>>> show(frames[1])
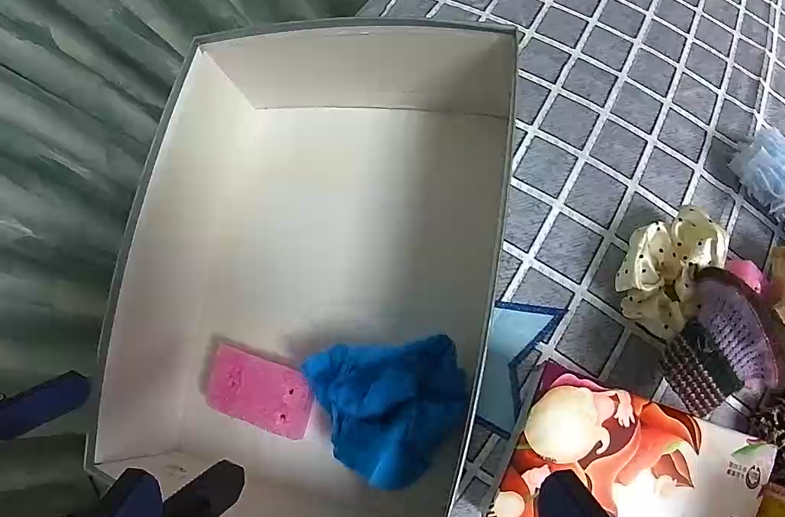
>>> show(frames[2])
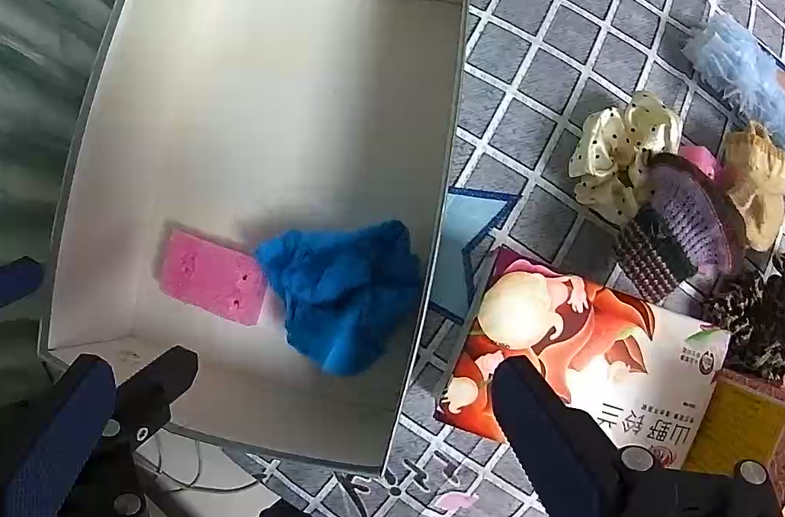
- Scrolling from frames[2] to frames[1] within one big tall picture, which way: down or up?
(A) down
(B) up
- B
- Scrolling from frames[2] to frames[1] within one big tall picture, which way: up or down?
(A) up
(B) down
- A
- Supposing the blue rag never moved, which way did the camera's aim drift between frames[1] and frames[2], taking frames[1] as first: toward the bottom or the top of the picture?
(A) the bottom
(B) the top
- A
